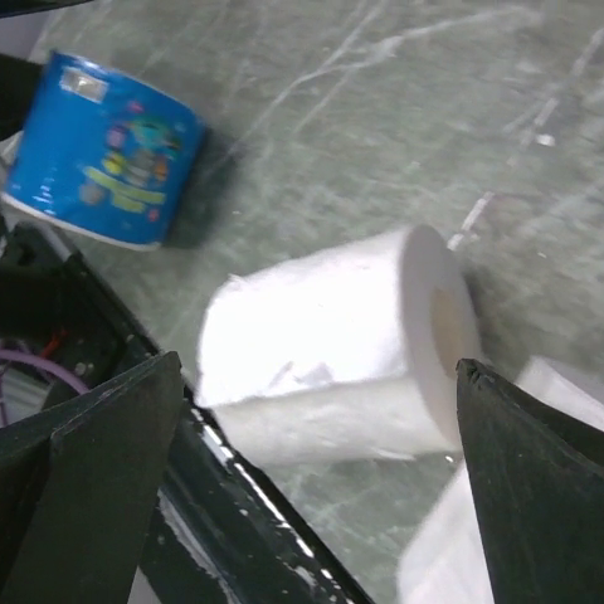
> Along the approach axis, how far is the blue cartoon-eyed paper towel roll at pixel <112, 137> ahead of the jaws? Measure in m.
0.204 m
> Quick one: lateral offset from the jaws to the blue cartoon-eyed paper towel roll at pixel <112, 137>? Measure in m.
Left by 0.130 m
> fingers to the white roll at pixel <339, 336> how far
Measure in m.
0.065 m
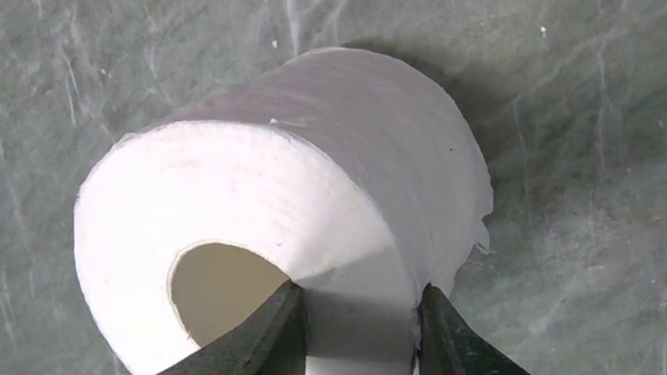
> Along the approach axis, how far is the white roll at pixel <313, 174> ahead of the jaws? Measure in m.
0.005 m
> Quick one: lateral offset from the jaws to the white roll at pixel <313, 174>? Measure in m.
Left by 0.011 m
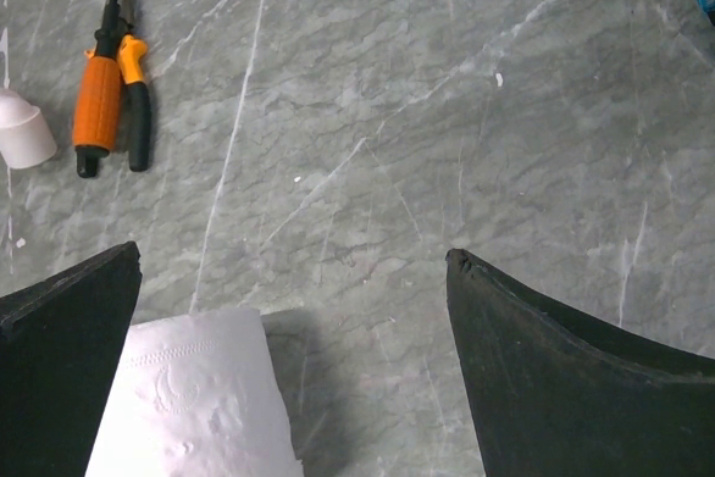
> Quick one: lateral offset from the jaws to the plain white roll at pixel <197, 430>? Measure in m.
Left by 0.038 m
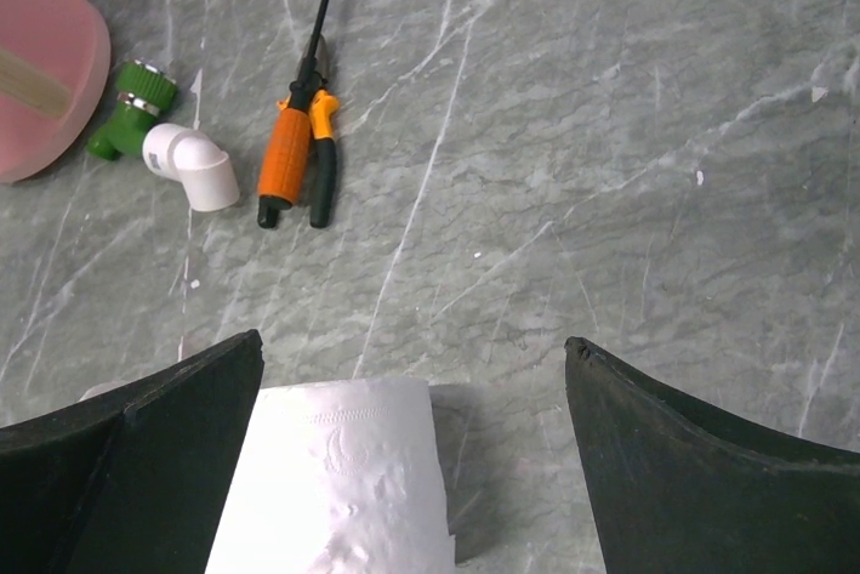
> Quick one: lateral offset from the jaws to the plain roll at pixel <335, 498>? Measure in m.
Left by 0.031 m
